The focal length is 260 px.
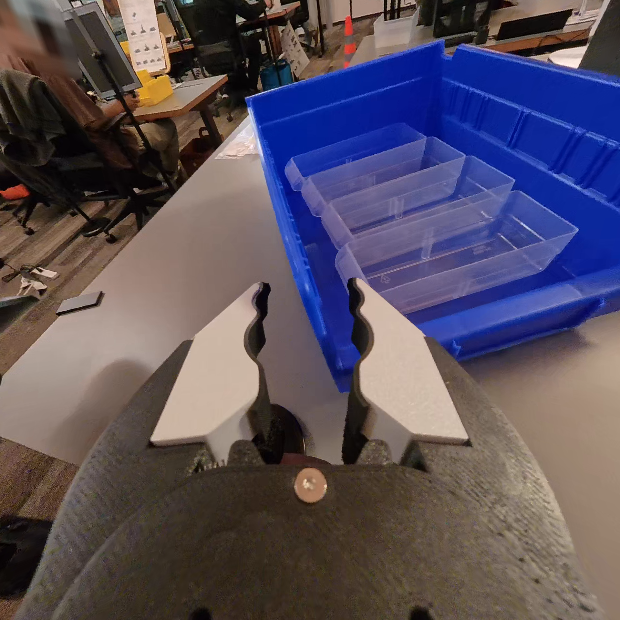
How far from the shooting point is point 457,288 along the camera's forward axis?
18.8cm

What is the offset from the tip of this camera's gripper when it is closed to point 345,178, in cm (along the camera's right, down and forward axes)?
(3.6, -12.0, 11.6)

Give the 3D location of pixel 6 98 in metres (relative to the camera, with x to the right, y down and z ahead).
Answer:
(-1.387, -0.964, 1.189)

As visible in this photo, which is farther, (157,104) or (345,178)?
(157,104)

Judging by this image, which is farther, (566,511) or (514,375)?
(514,375)

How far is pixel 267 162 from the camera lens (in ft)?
0.603

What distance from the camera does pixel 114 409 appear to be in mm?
198

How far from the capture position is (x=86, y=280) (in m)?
1.819

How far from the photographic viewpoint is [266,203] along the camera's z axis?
1.109 feet

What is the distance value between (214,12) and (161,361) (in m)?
4.086

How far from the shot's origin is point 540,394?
154 millimetres

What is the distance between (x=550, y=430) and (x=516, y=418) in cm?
1.5

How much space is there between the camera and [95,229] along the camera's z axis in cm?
221.5

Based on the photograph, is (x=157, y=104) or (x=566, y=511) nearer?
(x=566, y=511)

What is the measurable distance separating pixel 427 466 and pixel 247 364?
5.5cm

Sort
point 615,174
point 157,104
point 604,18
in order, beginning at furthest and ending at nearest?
point 157,104 > point 604,18 > point 615,174

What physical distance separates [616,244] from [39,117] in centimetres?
203.8

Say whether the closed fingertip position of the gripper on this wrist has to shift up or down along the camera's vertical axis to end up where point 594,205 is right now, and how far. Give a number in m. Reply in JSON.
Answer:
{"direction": "up", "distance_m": 0.052}

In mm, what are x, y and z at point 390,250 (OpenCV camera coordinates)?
(69, -51, 223)

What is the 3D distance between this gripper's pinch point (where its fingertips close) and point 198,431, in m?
0.104

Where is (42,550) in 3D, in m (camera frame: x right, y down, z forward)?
(-0.131, 0.118, 0.128)

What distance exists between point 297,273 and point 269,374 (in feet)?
0.330

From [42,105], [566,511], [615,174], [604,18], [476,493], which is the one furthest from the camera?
[42,105]

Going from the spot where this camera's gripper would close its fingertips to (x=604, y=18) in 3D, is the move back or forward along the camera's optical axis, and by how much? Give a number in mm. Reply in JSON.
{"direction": "forward", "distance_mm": 107}

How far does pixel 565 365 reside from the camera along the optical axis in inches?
6.35

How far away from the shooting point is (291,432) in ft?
0.531

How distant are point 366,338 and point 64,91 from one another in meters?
1.991
